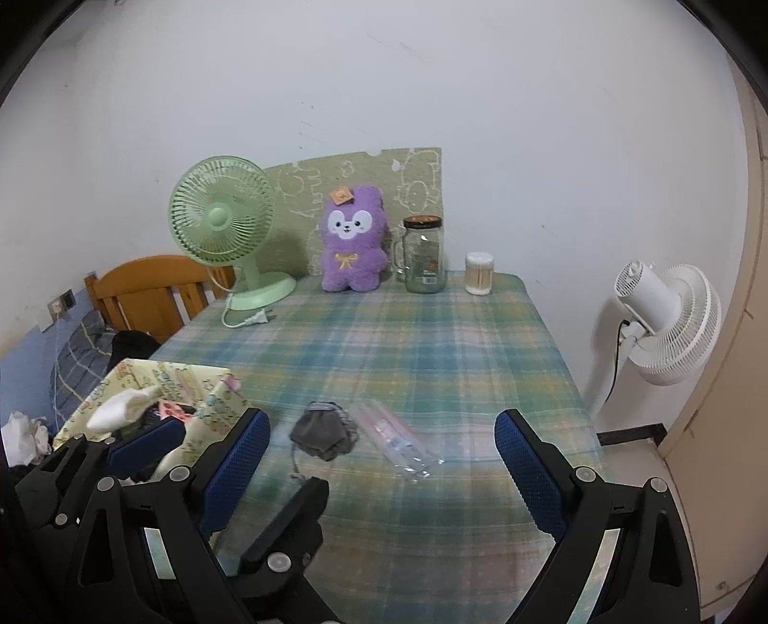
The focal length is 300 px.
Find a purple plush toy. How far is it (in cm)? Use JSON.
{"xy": [353, 228], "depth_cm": 55.4}
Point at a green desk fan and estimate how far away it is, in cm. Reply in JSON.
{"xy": [222, 207], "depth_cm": 43.5}
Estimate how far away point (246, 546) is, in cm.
18.2
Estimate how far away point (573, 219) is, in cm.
53.3
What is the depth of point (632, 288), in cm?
42.0
